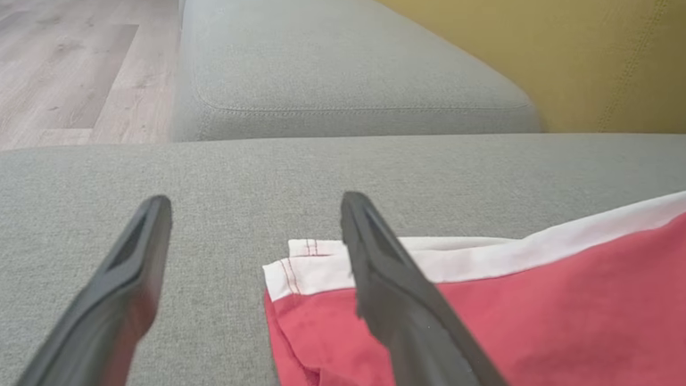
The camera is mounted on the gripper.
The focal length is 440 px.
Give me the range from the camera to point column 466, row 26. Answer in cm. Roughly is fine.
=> Roughly 96 cm.
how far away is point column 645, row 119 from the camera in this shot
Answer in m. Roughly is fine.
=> Roughly 0.71 m.
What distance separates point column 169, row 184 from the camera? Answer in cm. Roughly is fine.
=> Roughly 34 cm.
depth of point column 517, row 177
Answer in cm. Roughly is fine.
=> Roughly 41 cm.
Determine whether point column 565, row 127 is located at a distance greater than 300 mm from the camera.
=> Yes.
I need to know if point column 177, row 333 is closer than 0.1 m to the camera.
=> No.
